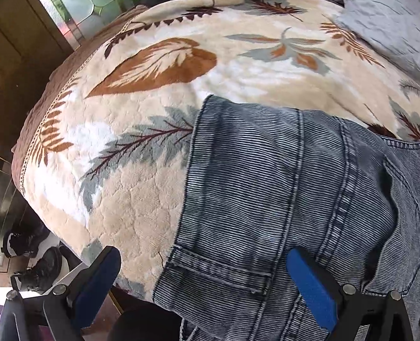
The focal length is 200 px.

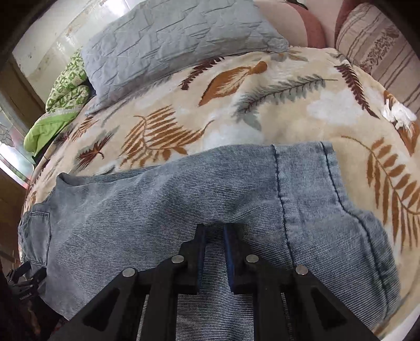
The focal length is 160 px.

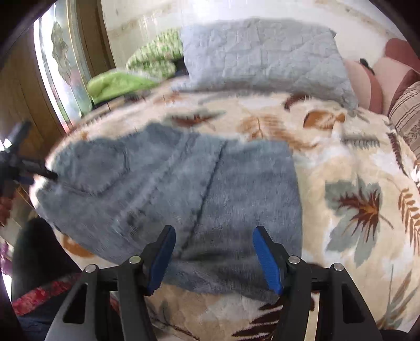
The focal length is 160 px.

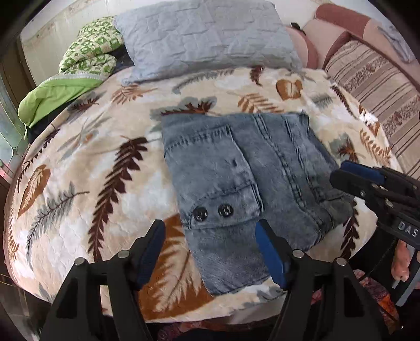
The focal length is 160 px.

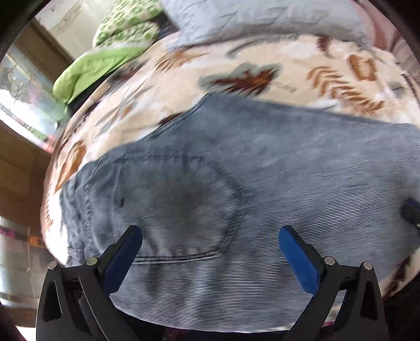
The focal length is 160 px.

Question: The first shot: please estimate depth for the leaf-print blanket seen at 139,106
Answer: approximately 19.1 cm

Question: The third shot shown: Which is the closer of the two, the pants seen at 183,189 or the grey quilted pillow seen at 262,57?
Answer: the pants

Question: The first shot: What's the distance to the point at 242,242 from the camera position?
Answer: approximately 10.6 cm

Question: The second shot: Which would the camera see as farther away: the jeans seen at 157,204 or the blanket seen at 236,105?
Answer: the blanket

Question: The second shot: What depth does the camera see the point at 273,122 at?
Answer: approximately 16.6 cm

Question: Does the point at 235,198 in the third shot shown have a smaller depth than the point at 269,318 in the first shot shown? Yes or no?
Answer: no

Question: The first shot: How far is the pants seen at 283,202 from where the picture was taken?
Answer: approximately 10.5 cm

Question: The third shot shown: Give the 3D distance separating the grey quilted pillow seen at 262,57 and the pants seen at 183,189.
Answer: approximately 49.1 cm

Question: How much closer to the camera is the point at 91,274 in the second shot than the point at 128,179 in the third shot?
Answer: 9.5 cm

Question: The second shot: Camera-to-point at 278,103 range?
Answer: approximately 19.3 cm

